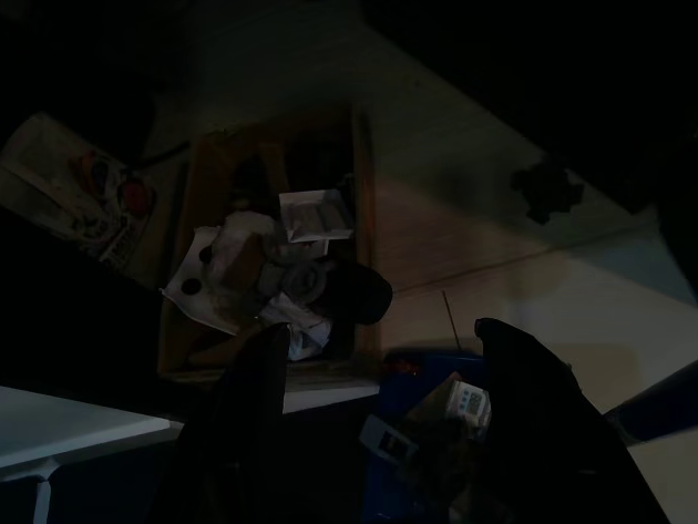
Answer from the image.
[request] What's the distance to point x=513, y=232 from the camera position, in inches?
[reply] Along the camera's viewing axis, point x=513, y=232 is 28.5 inches out.
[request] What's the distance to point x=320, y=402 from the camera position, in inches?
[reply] Along the camera's viewing axis, point x=320, y=402 is 27.5 inches out.
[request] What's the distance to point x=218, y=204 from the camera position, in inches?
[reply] Along the camera's viewing axis, point x=218, y=204 is 32.1 inches out.
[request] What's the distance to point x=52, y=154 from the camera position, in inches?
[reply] Along the camera's viewing axis, point x=52, y=154 is 32.9 inches out.
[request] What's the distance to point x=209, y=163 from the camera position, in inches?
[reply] Along the camera's viewing axis, point x=209, y=163 is 31.7 inches out.
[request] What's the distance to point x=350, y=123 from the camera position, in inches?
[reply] Along the camera's viewing axis, point x=350, y=123 is 29.1 inches out.
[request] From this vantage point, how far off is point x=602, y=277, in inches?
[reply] The estimated depth of point x=602, y=277 from the camera is 25.6 inches.
